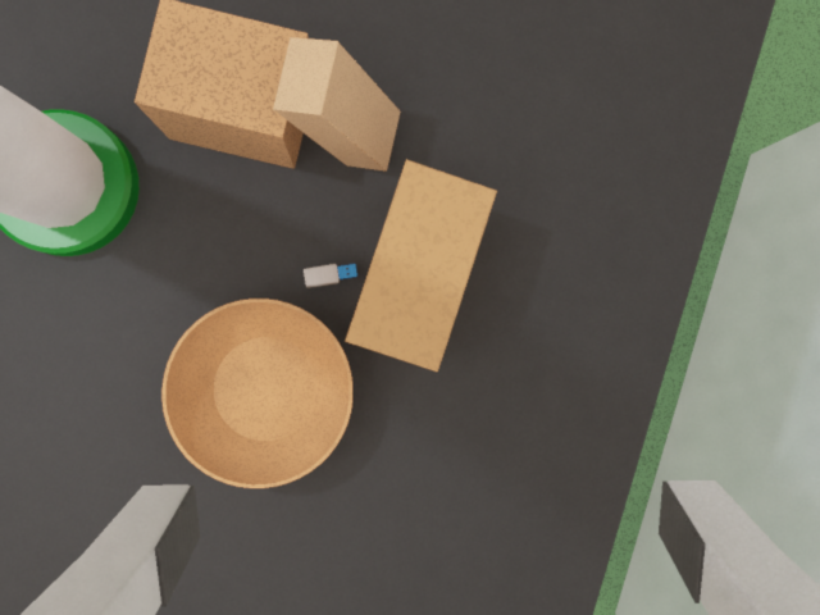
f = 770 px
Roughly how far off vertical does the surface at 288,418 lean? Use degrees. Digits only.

90

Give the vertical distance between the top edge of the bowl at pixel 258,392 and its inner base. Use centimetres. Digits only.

3.8

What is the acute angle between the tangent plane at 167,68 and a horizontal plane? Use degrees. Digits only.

0

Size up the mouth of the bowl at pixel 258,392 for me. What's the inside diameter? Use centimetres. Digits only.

10.8

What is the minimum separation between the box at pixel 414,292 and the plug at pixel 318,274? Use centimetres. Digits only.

0.7

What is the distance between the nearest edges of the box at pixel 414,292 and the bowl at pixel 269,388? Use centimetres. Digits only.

0.5

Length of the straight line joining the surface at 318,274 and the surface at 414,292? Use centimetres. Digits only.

8.7

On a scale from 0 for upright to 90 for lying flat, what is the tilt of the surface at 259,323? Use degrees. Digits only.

37

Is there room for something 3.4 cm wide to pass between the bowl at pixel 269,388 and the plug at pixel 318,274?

No.

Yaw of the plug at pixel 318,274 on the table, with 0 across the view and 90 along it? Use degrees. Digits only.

9

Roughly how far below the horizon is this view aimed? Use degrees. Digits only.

86

